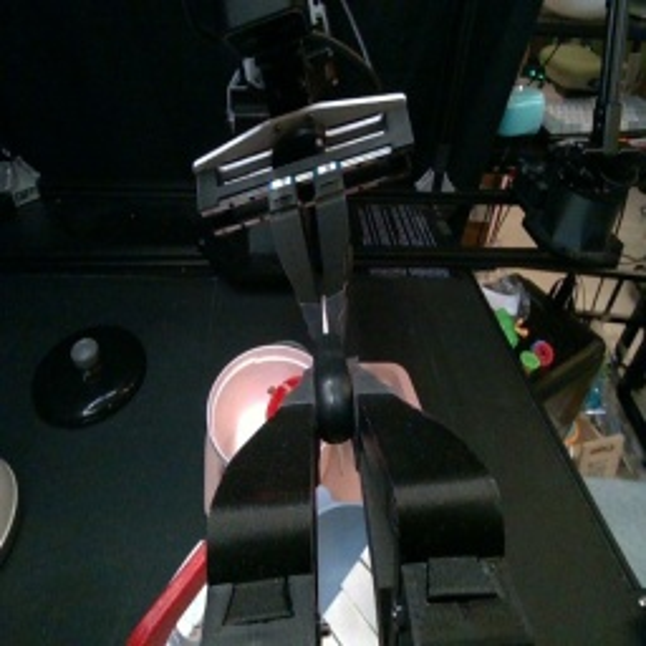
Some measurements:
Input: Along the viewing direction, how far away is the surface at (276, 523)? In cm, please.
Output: 7.0 cm
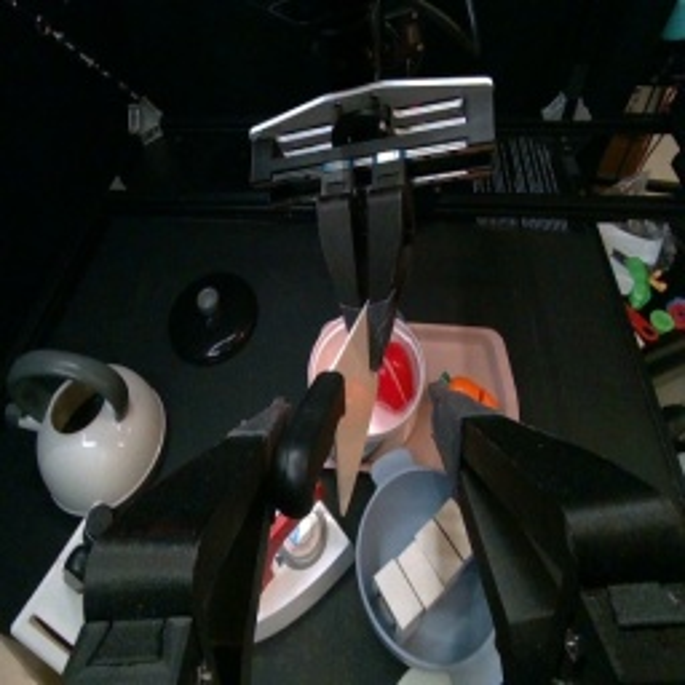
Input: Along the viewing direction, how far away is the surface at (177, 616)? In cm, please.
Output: 6.9 cm
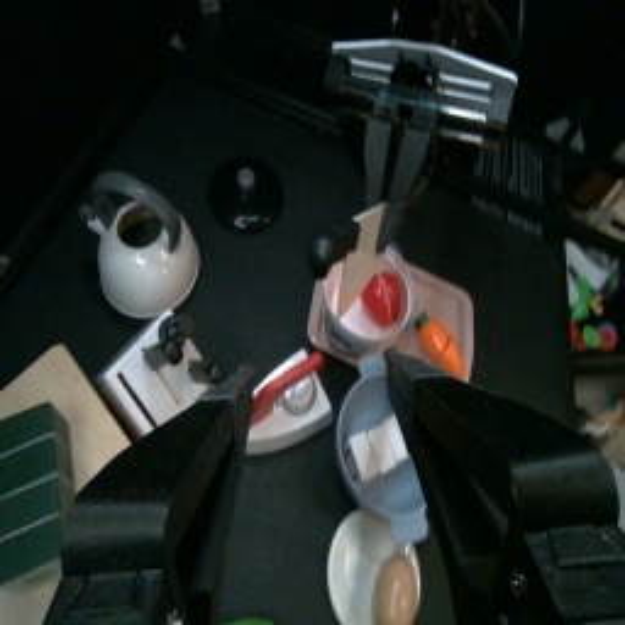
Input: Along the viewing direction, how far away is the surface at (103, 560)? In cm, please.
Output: 6.8 cm
